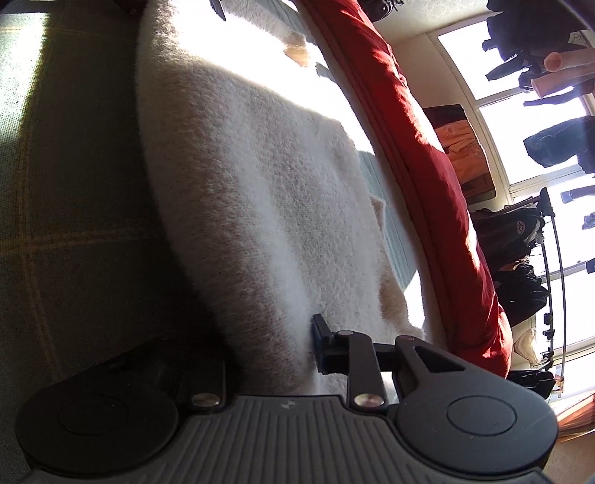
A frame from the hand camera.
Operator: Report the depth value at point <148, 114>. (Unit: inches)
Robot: 3.4 in
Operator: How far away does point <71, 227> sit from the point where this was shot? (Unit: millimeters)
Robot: 96 mm
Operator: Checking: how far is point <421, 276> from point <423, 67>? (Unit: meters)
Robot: 2.251 m
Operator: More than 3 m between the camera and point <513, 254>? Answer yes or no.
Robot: No
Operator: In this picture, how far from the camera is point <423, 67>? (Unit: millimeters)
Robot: 1774 mm
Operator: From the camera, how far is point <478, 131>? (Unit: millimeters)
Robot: 1707 mm
